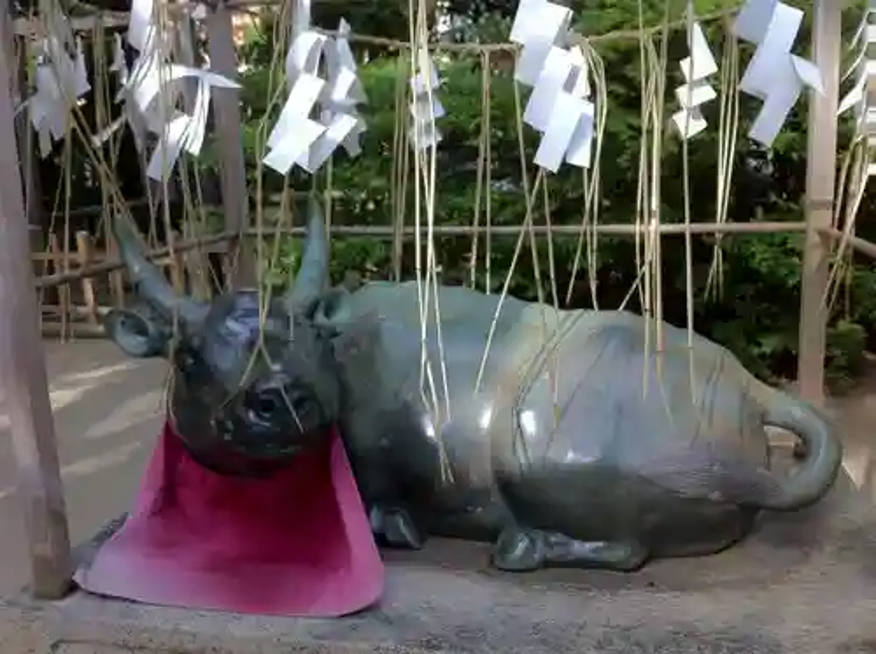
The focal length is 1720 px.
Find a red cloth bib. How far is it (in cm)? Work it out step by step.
Position in the image: (244, 540)
Opposite edges: (100, 547), (374, 540)
Span in pixels = √((374 − 100)² + (547 − 540)²) = 274 px
Actual span ≈ 54.7 cm
Depth = focal length × actual span / span in pixels = 1720 × 54.7 / 274 = 343.4 cm
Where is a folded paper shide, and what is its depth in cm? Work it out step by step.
Position in the image: (56, 81)
Opposite edges: (46, 156), (63, 16)
Span in pixels = √((63 − 46)² + (156 − 16)²) = 141 px
Actual span ≈ 27.7 cm
Depth = focal length × actual span / span in pixels = 1720 × 27.7 / 141 = 337.9 cm
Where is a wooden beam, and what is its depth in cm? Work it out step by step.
Position in the image: (545, 232)
Opposite edges: (251, 232), (803, 227)
Span in pixels = √((803 − 251)² + (232 − 227)²) = 552 px
Actual span ≈ 132.3 cm
Depth = focal length × actual span / span in pixels = 1720 × 132.3 / 552 = 412.2 cm
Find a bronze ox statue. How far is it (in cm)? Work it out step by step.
Position in the image: (475, 425)
Opposite edges: (113, 335), (827, 488)
Span in pixels = √((827 − 113)² + (488 − 335)²) = 730 px
Actual span ≈ 143.6 cm
Depth = focal length × actual span / span in pixels = 1720 × 143.6 / 730 = 338.3 cm
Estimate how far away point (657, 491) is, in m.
3.307
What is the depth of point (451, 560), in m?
3.456
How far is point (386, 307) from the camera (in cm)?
362.7
